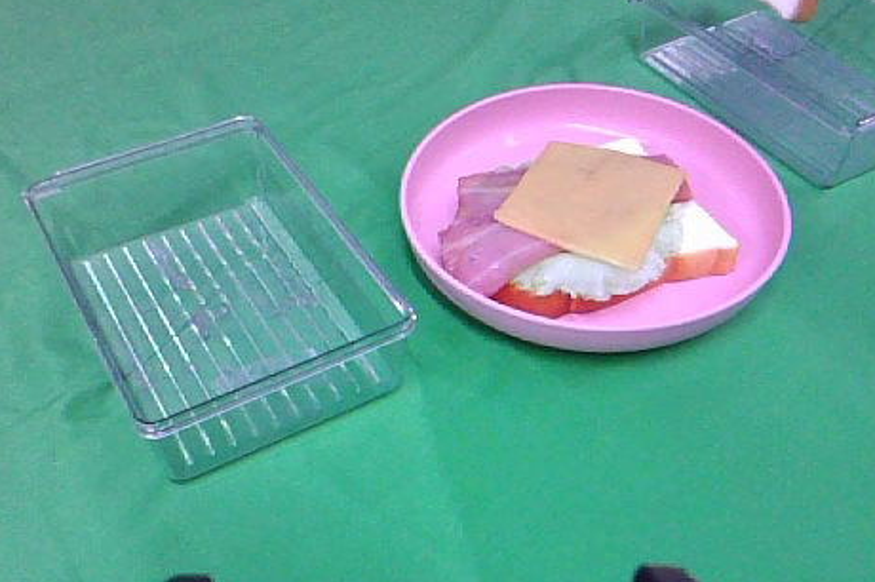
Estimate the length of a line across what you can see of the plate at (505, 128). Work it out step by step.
Actual size ~ 20.7 cm
Edge pixels: (402, 217), (790, 217)
Size in the image = 790 - 402 = 388 px
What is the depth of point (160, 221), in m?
0.540
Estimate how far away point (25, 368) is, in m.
0.475
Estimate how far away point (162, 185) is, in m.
0.525
